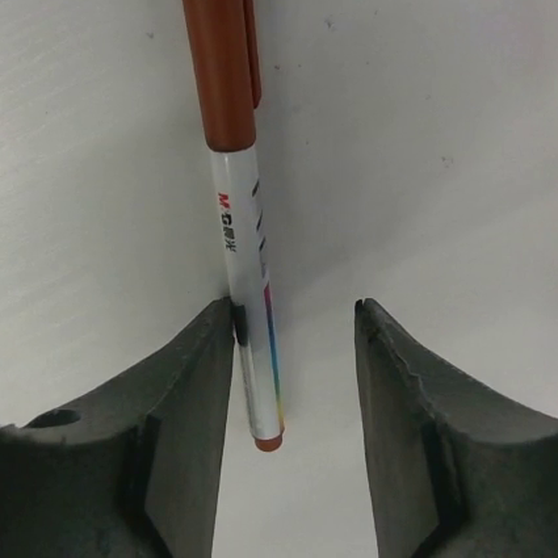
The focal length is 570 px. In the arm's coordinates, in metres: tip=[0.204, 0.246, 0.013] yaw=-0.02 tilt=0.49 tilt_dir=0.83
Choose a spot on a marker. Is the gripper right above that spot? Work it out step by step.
Marker: at (235, 125)
Spot straight below the gripper: (283, 292)
Offset right in the picture: about -0.014 m
Offset up in the picture: about 0.053 m
Picture right, in the arm's axes = (cos(yaw), sin(yaw)) = (cos(-0.02), sin(-0.02)) = (1.000, -0.020)
Picture up, in the arm's axes = (-sin(yaw), cos(yaw)) = (0.020, 1.000)
Move = offset right * picture right + offset up * picture up = -0.014 * (1.000, -0.020) + 0.053 * (0.020, 1.000) = (-0.013, 0.053) m
Goal = tip + move = (0.204, 0.246) + (-0.013, 0.053) = (0.191, 0.299) m
Length of the move = sqrt((-0.013)^2 + 0.053^2) = 0.055 m
Lined up (within 0.02 m)? 0.055 >= 0.02, so no
